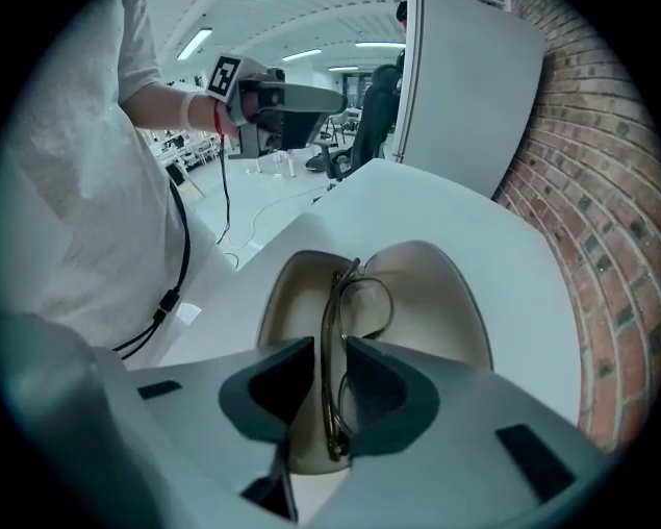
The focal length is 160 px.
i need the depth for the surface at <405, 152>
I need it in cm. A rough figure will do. 60 centimeters.
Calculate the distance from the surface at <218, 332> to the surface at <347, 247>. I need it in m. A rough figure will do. 0.18 meters.
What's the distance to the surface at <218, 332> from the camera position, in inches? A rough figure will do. 6 inches.
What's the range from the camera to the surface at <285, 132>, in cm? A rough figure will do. 19 centimeters.
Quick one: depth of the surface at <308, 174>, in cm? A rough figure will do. 197 centimeters.
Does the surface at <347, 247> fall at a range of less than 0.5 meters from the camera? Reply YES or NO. YES.
